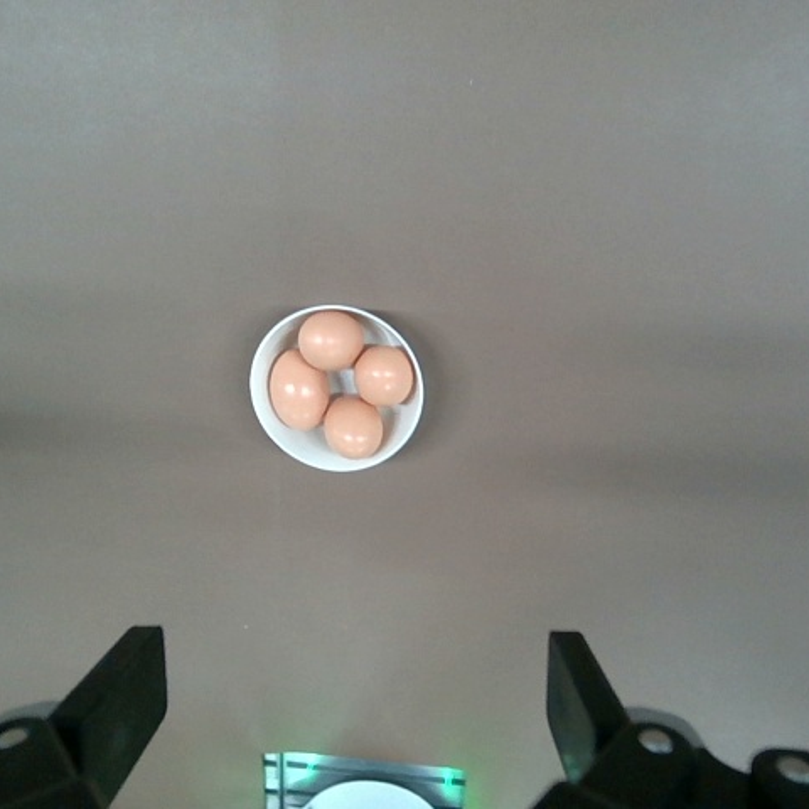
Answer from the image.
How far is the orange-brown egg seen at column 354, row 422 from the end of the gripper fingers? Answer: 11.6 inches.
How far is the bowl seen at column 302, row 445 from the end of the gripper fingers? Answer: 12.5 inches.
